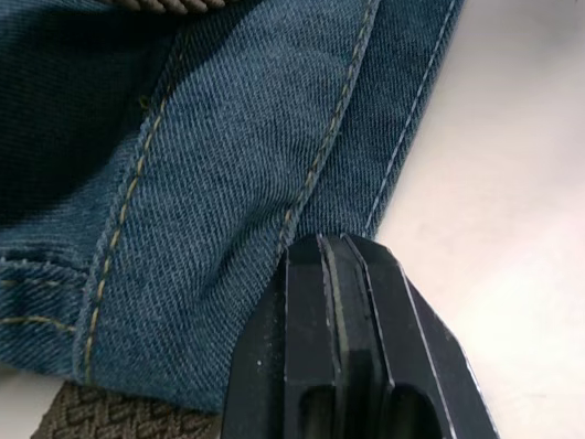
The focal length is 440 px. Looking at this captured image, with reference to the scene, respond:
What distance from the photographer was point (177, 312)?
0.078 metres

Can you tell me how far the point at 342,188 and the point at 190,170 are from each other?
0.116 feet

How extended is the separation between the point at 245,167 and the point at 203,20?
3.8 centimetres

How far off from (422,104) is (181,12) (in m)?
0.062

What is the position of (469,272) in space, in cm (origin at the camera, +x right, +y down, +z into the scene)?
(4.2, 1.3, 10.2)

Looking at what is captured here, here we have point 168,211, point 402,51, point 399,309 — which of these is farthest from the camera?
point 402,51

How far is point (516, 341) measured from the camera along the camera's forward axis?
9.6cm

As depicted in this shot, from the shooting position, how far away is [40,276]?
79 millimetres

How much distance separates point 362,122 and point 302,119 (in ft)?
0.060

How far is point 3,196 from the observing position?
0.284ft

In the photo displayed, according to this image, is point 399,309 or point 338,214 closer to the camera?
point 399,309

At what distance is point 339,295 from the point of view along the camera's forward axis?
6.7 centimetres

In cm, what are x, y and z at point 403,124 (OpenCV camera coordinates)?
(2.8, -2.4, 11.0)

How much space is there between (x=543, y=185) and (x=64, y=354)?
0.114 metres

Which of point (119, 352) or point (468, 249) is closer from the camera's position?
point (119, 352)

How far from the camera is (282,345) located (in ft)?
0.200

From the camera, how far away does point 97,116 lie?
0.096 m

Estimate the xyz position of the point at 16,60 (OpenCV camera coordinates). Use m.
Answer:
(-0.056, -0.032, 0.091)

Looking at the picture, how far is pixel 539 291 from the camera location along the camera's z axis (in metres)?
0.100

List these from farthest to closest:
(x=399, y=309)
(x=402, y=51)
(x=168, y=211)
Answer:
(x=402, y=51) > (x=168, y=211) > (x=399, y=309)

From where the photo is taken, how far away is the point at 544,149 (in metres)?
0.113

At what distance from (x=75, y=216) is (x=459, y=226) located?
86mm

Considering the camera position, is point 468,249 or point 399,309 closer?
point 399,309
